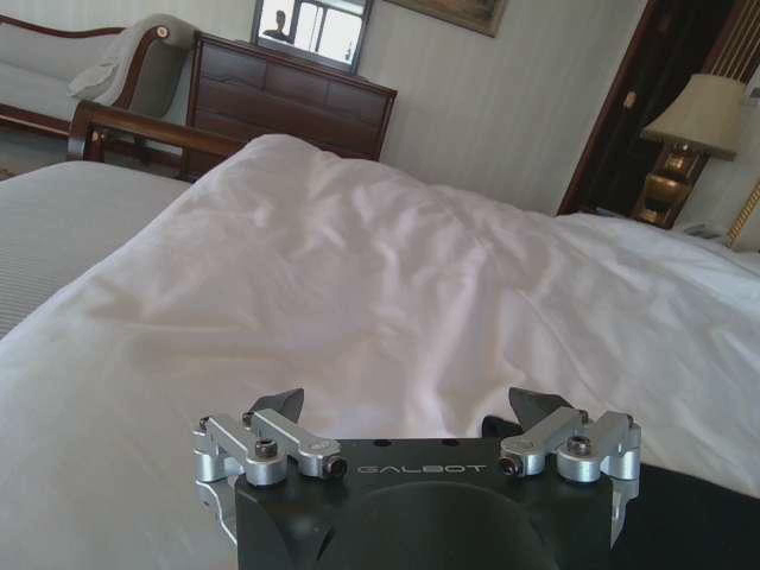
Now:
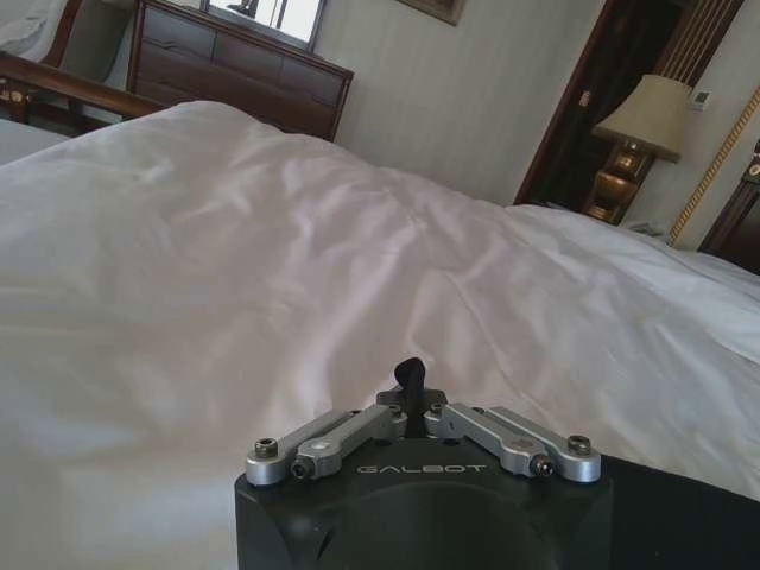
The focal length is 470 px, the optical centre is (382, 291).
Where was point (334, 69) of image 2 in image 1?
[378, 89]
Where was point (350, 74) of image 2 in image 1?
[394, 93]
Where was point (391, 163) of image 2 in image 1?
[434, 175]
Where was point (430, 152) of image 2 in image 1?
[473, 163]
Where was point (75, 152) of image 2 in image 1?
[198, 201]
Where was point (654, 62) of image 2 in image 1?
[703, 60]
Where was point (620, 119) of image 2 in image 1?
[669, 120]
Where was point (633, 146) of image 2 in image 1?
[684, 147]
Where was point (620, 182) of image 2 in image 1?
[672, 184]
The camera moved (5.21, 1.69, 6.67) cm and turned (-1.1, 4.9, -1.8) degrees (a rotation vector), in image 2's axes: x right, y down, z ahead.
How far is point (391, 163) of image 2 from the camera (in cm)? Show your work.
Match in image 1: (434, 175)
Lens distortion: small
Without the rotation = (434, 175) rotated by (1.1, -4.9, 1.8) degrees = (398, 167)
Parallax in x = 398 - 391 = 7 px, too small to triangulate
Depth ~ 341.7 cm
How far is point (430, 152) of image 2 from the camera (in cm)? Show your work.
Match in image 1: (473, 163)
Lens distortion: small
Without the rotation = (473, 163) rotated by (1.1, -4.9, 1.8) degrees = (436, 157)
Parallax in x = 436 - 430 = 6 px, too small to triangulate
Depth ~ 343.9 cm
